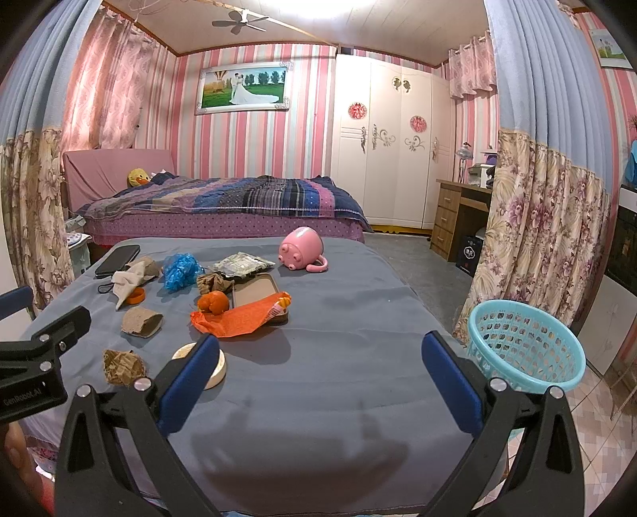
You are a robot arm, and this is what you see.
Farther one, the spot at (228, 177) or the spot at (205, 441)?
spot at (228, 177)
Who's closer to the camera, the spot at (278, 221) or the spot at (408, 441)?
spot at (408, 441)
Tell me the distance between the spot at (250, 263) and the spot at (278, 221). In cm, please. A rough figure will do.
92
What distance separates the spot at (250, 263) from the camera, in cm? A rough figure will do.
46
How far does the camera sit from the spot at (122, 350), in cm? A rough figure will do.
22
